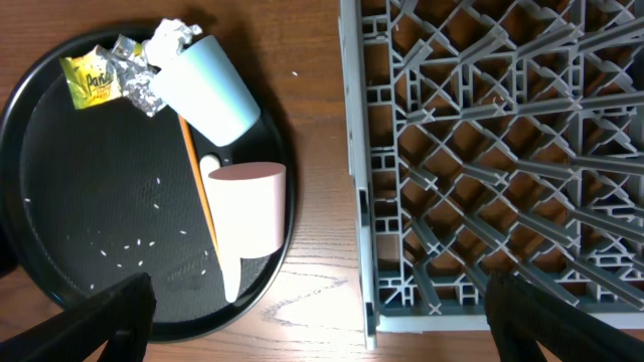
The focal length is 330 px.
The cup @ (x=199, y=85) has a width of 8.7 cm.
